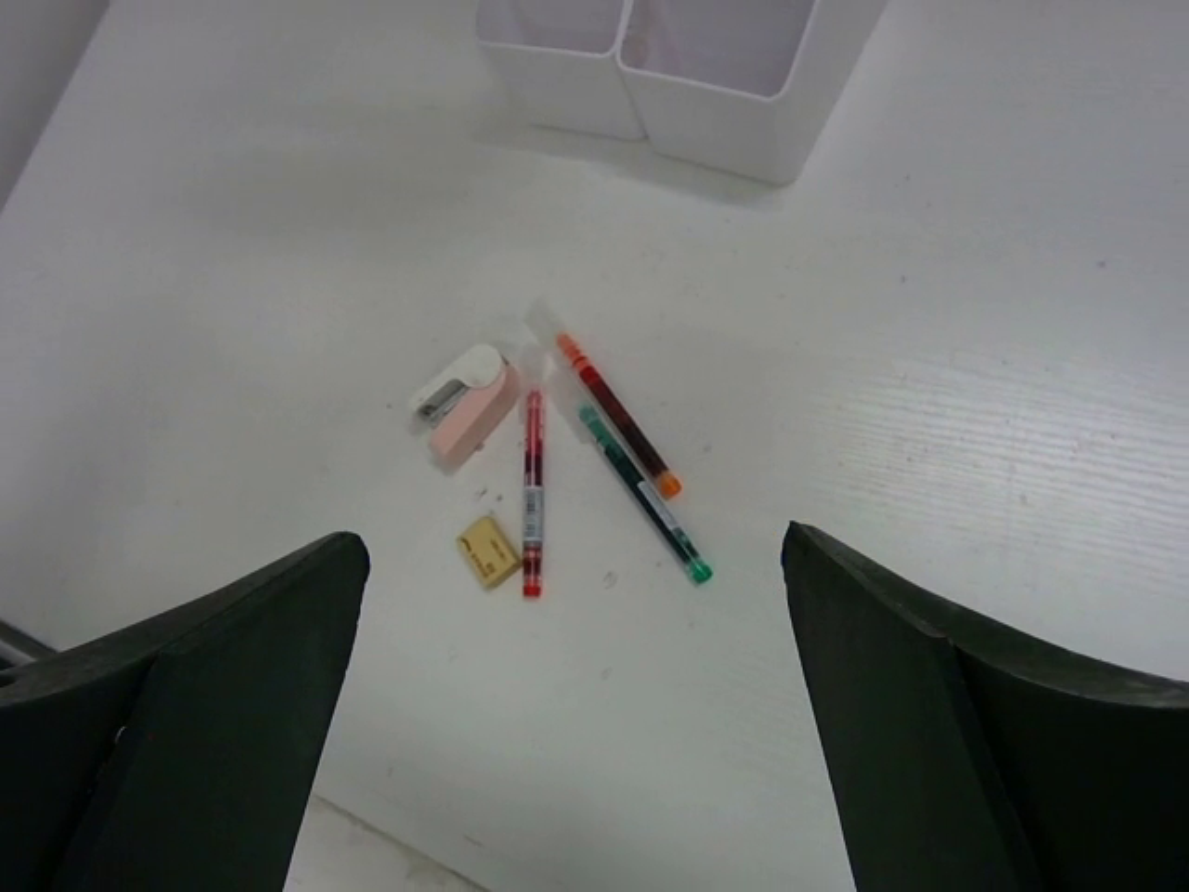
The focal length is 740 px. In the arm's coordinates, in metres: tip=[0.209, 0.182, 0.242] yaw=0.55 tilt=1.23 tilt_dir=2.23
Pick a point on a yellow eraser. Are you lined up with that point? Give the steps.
Yellow eraser: pixel (491, 552)
Where the gripper would land if lowered straight down: (736, 640)
Error right in the picture ≈ -0.122 m
Error up in the picture ≈ 0.049 m
Picture right, in the arm's axes = (cos(yaw), sin(yaw)) = (cos(0.55), sin(0.55)) = (0.853, 0.523)
Picture up, in the arm's axes = (-sin(yaw), cos(yaw)) = (-0.523, 0.853)
Move = error right × picture right + error up × picture up = -0.122 × (0.853, 0.523) + 0.049 × (-0.523, 0.853) = (-0.130, -0.022) m
New position = tip + move = (0.209, 0.182) + (-0.130, -0.022) = (0.079, 0.160) m
Length of the move = √((-0.130)² + (-0.022)²) = 0.132 m
Lined up (within 0.02 m)? 0.132 ≥ 0.02, so no
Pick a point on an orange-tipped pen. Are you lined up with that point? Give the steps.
Orange-tipped pen: pixel (617, 419)
Where the gripper would land if lowered straight down: (736, 640)
Error right in the picture ≈ -0.052 m
Error up in the picture ≈ 0.115 m
Picture right, in the arm's axes = (cos(yaw), sin(yaw)) = (cos(0.55), sin(0.55)) = (0.853, 0.523)
Picture up, in the arm's axes = (-sin(yaw), cos(yaw)) = (-0.523, 0.853)
Move = error right × picture right + error up × picture up = -0.052 × (0.853, 0.523) + 0.115 × (-0.523, 0.853) = (-0.105, 0.071) m
New position = tip + move = (0.209, 0.182) + (-0.105, 0.071) = (0.104, 0.253) m
Length of the move = √((-0.105)² + 0.071²) = 0.127 m
Lined up (within 0.02 m)? 0.127 ≥ 0.02, so no
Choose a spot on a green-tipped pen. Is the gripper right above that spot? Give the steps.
Green-tipped pen: pixel (647, 498)
Where the gripper would land if lowered straight down: (736, 640)
Error right in the picture ≈ -0.039 m
Error up in the picture ≈ 0.071 m
Picture right, in the arm's axes = (cos(yaw), sin(yaw)) = (cos(0.55), sin(0.55)) = (0.853, 0.523)
Picture up, in the arm's axes = (-sin(yaw), cos(yaw)) = (-0.523, 0.853)
Move = error right × picture right + error up × picture up = -0.039 × (0.853, 0.523) + 0.071 × (-0.523, 0.853) = (-0.070, 0.040) m
New position = tip + move = (0.209, 0.182) + (-0.070, 0.040) = (0.139, 0.222) m
Length of the move = √((-0.070)² + 0.040²) = 0.081 m
Lined up (within 0.02 m)? 0.081 ≥ 0.02, so no
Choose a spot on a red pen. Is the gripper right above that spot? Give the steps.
Red pen: pixel (530, 495)
Where the gripper would land if lowered straight down: (736, 640)
Error right in the picture ≈ -0.102 m
Error up in the picture ≈ 0.079 m
Picture right, in the arm's axes = (cos(yaw), sin(yaw)) = (cos(0.55), sin(0.55)) = (0.853, 0.523)
Picture up, in the arm's axes = (-sin(yaw), cos(yaw)) = (-0.523, 0.853)
Move = error right × picture right + error up × picture up = -0.102 × (0.853, 0.523) + 0.079 × (-0.523, 0.853) = (-0.128, 0.014) m
New position = tip + move = (0.209, 0.182) + (-0.128, 0.014) = (0.081, 0.196) m
Length of the move = √((-0.128)² + 0.014²) = 0.129 m
Lined up (within 0.02 m)? 0.129 ≥ 0.02, so no
